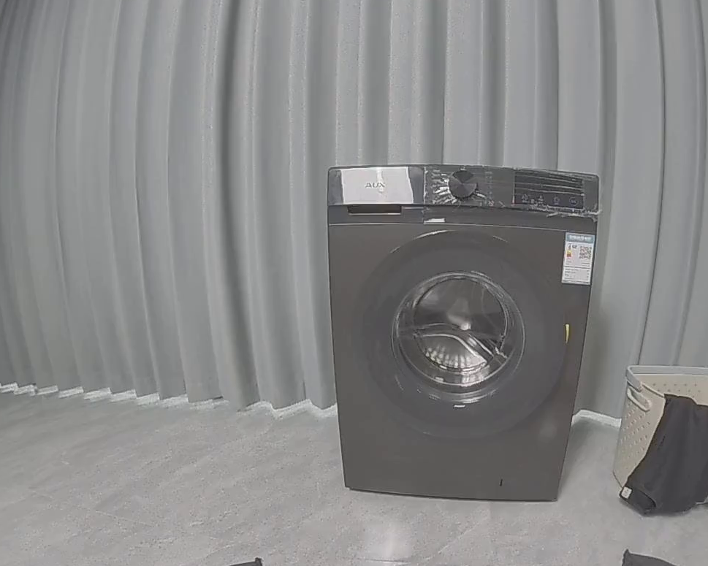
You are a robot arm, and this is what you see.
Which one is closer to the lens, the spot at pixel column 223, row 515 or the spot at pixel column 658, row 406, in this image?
The spot at pixel column 658, row 406.
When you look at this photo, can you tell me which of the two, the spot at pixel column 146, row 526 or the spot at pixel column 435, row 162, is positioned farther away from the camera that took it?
The spot at pixel column 435, row 162.
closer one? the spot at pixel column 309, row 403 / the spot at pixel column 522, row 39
The spot at pixel column 522, row 39.
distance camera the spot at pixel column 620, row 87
About 1165 millimeters.
